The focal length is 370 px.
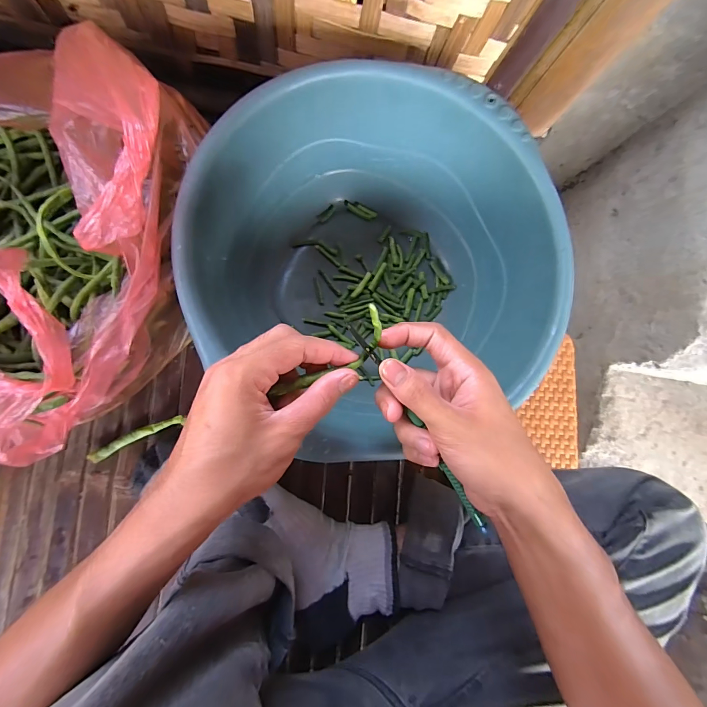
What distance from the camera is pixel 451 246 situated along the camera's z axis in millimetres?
464

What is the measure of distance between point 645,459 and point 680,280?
399mm

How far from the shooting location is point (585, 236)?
95.1 cm

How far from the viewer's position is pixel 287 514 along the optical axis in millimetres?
379

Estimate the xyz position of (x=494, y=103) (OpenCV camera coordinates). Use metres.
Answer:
(0.134, -0.238, 0.348)

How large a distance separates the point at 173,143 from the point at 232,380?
251mm

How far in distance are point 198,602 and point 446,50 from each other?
20.72 inches

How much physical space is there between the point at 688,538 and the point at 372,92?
0.540 metres

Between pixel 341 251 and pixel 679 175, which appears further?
pixel 679 175

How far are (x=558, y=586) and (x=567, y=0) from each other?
1.564 ft

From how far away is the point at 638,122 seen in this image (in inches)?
31.95

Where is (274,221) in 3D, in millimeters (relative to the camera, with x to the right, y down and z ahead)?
(-91, -153, 422)

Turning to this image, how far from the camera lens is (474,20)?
0.355 metres

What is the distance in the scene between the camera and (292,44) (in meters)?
0.394

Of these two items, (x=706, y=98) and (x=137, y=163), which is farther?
(x=706, y=98)

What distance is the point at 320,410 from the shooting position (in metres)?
0.218

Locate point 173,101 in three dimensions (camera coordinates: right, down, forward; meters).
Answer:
(-0.166, -0.232, 0.335)

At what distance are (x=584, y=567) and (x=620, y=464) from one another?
0.777 meters

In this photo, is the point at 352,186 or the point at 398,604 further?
the point at 352,186

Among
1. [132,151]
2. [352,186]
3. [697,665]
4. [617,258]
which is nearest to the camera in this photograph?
[132,151]

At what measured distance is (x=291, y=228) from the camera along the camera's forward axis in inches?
17.54

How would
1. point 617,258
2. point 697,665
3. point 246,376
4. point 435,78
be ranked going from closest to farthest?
point 246,376, point 435,78, point 617,258, point 697,665

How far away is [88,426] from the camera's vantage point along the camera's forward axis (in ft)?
1.366
